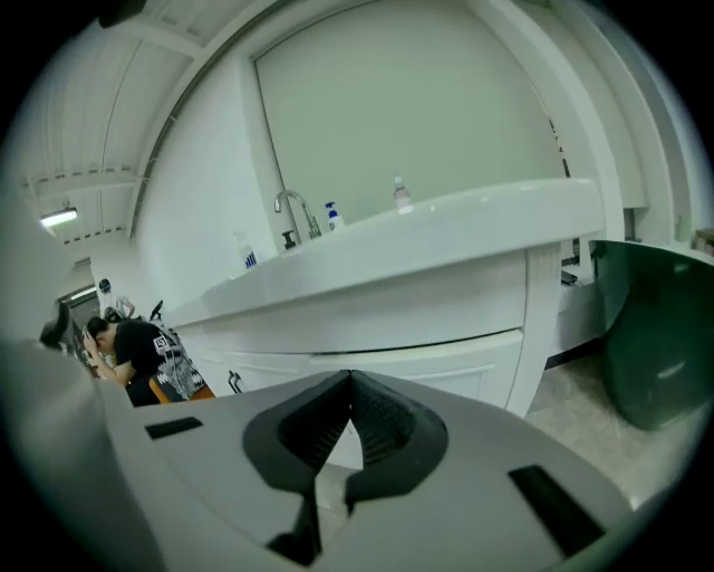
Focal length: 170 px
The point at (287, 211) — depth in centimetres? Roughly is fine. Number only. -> 86
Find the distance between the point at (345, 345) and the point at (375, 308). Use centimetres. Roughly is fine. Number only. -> 7
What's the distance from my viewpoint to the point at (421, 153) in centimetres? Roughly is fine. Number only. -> 61
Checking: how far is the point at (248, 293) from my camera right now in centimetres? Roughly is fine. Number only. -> 18
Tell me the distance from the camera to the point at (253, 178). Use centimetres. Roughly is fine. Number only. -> 68
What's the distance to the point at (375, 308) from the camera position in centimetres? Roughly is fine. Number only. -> 18
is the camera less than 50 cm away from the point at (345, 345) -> Yes
